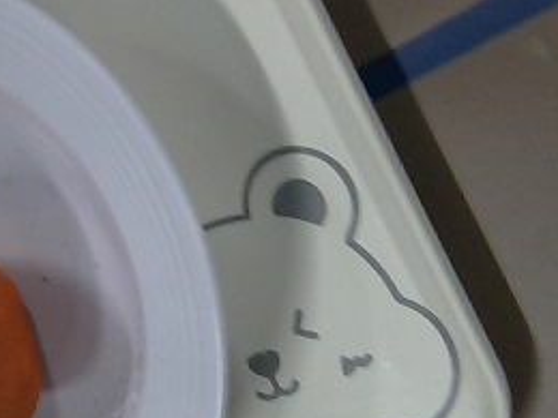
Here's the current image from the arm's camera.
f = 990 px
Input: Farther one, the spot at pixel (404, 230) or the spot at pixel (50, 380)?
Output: spot at pixel (50, 380)
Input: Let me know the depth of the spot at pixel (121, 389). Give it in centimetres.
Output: 30.6
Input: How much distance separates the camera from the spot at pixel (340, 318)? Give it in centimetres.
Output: 29.1
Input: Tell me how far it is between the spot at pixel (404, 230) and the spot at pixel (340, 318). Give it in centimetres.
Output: 3.3
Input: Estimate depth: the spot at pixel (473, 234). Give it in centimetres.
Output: 27.5
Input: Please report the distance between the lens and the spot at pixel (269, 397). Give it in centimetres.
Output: 30.6
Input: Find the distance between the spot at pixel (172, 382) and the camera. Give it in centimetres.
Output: 28.0
